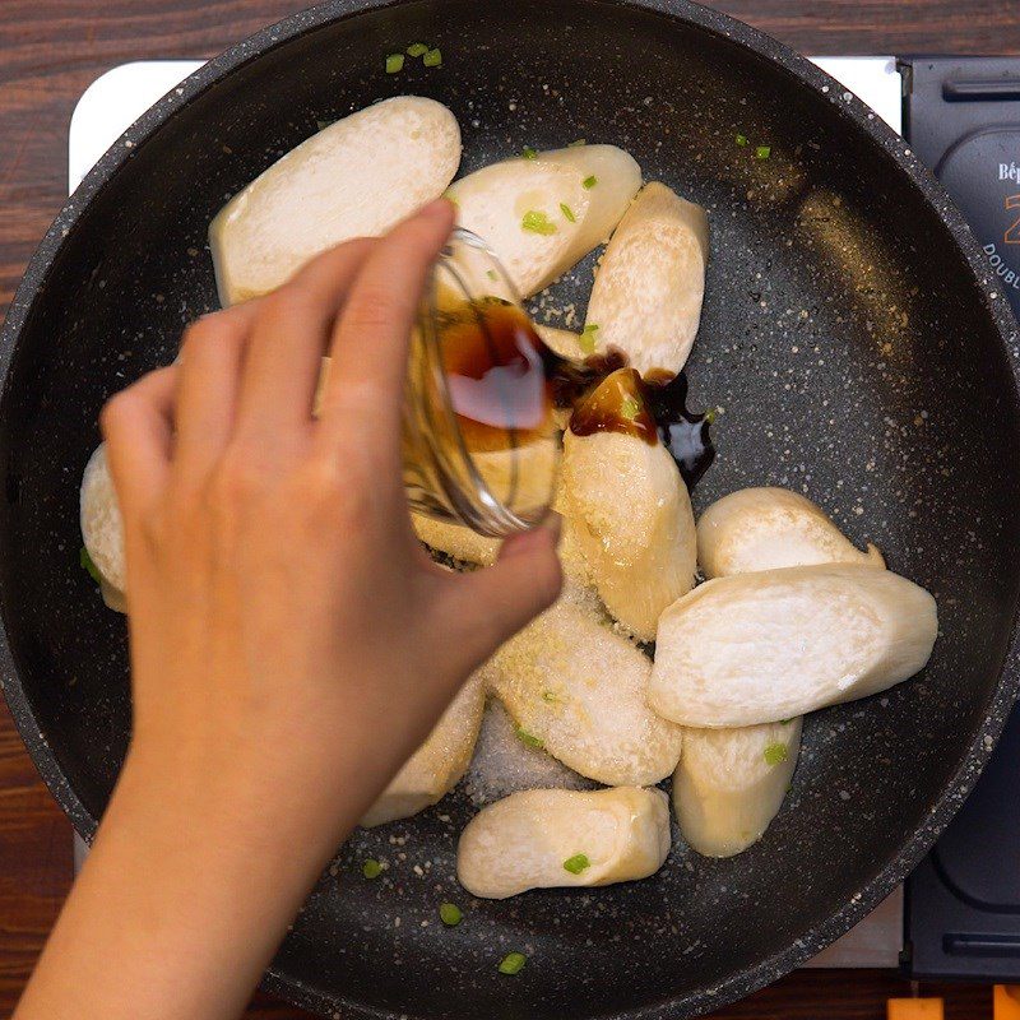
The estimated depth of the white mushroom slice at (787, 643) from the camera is 41.6 cm.
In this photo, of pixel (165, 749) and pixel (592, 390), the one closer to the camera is pixel (165, 749).
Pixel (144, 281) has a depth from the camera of 44.1 cm.
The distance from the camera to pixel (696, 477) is 45.3 cm.
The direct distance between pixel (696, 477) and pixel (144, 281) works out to 16.2 cm.
